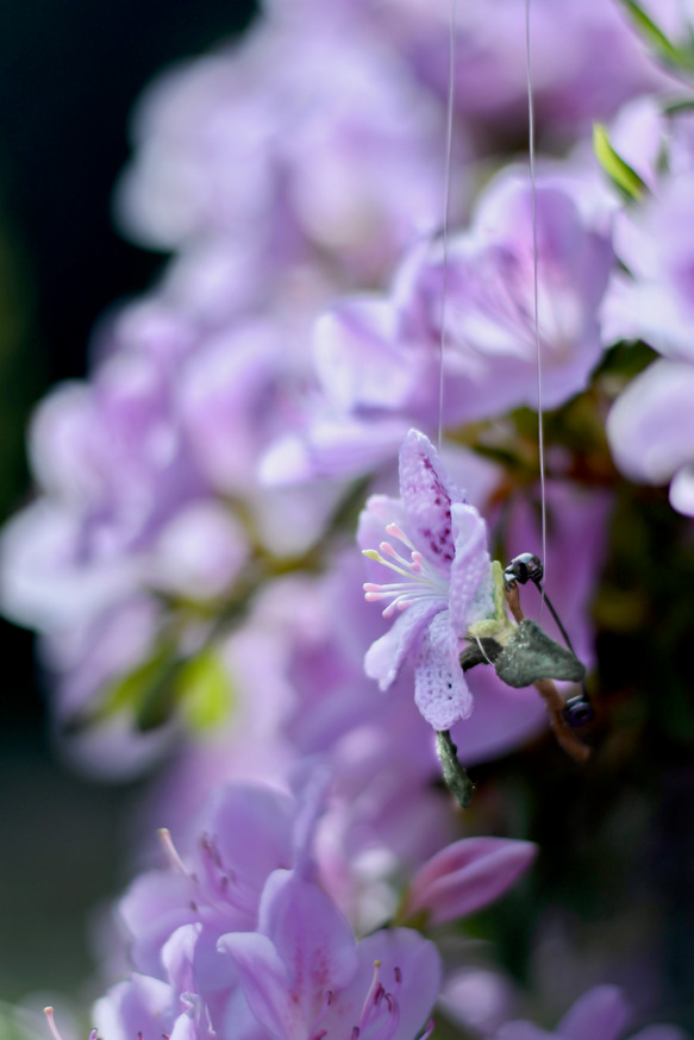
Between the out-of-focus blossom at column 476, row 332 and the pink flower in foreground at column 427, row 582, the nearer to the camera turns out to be the pink flower in foreground.
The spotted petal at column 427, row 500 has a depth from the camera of 0.174 meters.
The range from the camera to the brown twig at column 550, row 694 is 0.177 meters.
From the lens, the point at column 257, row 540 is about 0.324 meters away.
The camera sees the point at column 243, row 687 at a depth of 0.337 meters.
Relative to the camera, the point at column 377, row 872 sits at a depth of 0.248 meters.
